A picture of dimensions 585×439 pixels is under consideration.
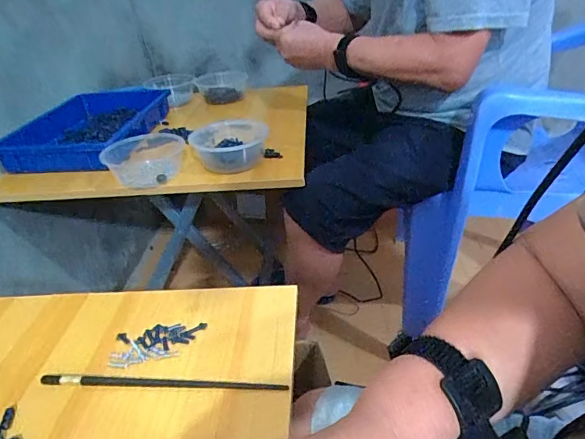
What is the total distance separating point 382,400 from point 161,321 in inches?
11.58

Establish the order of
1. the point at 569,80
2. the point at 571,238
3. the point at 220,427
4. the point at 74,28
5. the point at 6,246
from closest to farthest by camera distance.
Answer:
the point at 571,238 → the point at 220,427 → the point at 6,246 → the point at 74,28 → the point at 569,80

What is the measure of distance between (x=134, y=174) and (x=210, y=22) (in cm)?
61.4

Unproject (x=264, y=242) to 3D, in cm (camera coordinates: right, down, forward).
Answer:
(-7.5, 6.0, 119.8)

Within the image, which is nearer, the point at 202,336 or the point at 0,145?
the point at 202,336

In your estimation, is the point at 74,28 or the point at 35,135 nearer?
the point at 35,135

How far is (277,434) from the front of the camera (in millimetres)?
369

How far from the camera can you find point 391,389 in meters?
0.250

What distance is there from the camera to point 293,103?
40.18 inches

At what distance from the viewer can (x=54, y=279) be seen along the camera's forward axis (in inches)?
36.01

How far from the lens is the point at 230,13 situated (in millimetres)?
1192

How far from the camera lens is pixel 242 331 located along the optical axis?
46.1 cm

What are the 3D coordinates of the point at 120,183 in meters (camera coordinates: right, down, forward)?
(-0.279, -0.059, 0.733)

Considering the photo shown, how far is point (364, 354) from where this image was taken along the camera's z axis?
3.305ft

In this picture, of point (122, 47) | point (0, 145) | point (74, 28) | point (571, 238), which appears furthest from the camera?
point (122, 47)

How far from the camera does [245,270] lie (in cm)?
121.5

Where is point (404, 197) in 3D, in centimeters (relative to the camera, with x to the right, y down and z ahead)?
(20.4, -3.9, 81.4)

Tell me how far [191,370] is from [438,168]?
0.549 metres

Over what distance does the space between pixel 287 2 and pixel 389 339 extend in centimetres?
74.0

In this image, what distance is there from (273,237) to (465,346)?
94.4 cm

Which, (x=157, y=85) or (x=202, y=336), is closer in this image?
(x=202, y=336)

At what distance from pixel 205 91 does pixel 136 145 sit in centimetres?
24.1

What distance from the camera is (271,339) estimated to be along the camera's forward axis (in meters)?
0.450
